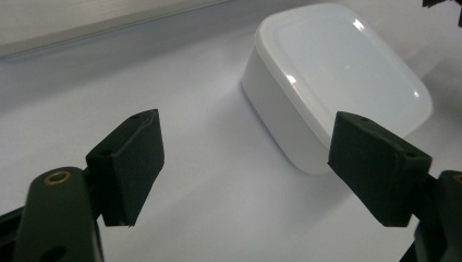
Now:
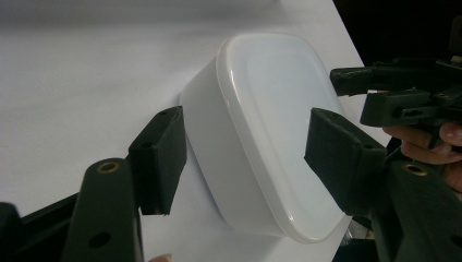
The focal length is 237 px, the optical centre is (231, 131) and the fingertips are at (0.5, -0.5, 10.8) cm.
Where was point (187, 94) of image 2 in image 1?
[245, 76]
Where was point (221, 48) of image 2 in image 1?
[257, 32]
